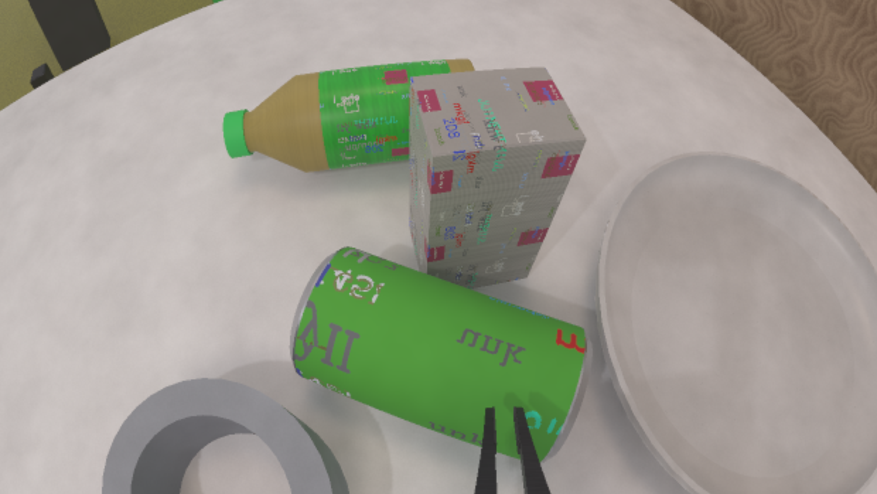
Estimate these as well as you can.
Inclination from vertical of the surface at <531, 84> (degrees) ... 90
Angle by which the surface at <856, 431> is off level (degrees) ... 26
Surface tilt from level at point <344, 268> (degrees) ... 20
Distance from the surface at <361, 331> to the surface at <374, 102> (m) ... 0.139
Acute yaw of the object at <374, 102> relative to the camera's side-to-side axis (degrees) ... 11
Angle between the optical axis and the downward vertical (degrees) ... 31
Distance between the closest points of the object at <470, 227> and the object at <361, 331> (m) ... 0.006
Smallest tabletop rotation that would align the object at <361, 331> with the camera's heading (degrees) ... 74
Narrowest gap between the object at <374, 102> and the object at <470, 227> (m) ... 0.037
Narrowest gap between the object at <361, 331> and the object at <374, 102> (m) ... 0.071
